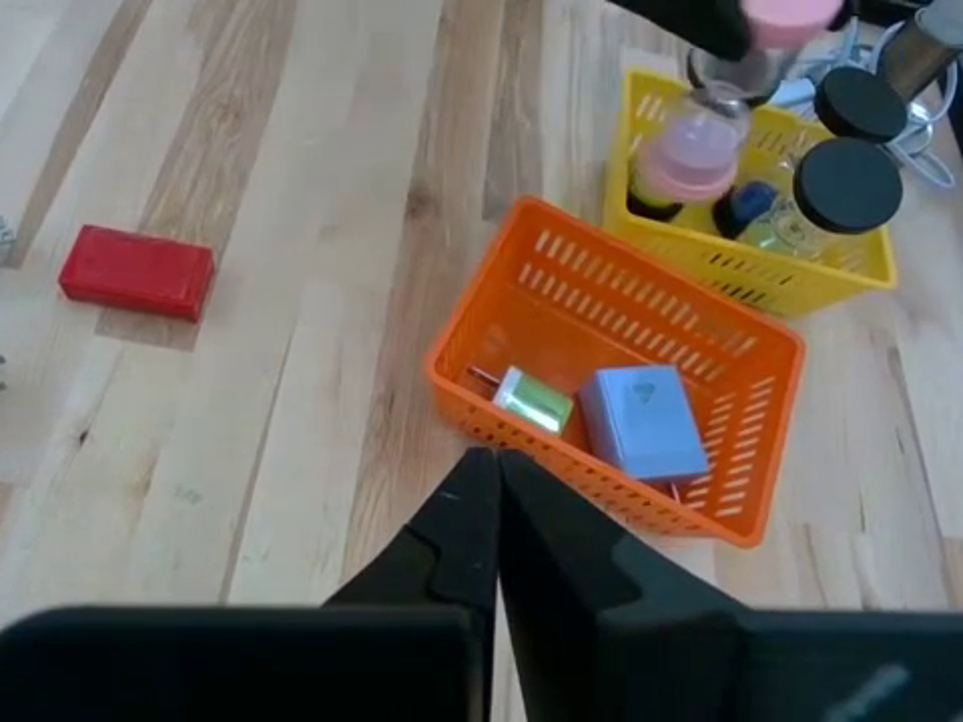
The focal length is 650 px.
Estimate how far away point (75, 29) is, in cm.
38.4
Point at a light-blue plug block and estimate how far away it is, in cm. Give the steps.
Location: (645, 438)
Edge pixels: (590, 440), (691, 413)
Span in pixels = sqrt((691 - 590)**2 + (440 - 413)**2) = 105 px
Actual span ~ 4.9 cm
Depth = focal length * actual span / span in pixels = 650 * 4.9 / 105 = 30.3 cm
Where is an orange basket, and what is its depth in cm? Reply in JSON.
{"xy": [574, 309], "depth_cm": 35.3}
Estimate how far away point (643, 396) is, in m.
0.311
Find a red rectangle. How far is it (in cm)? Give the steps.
Location: (133, 271)
Edge pixels: (66, 259), (210, 285)
Span in pixels = sqrt((210 - 66)**2 + (285 - 259)**2) = 146 px
Actual span ~ 6.5 cm
Depth = focal length * actual span / span in pixels = 650 * 6.5 / 146 = 28.9 cm
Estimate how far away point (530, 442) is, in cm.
28.0
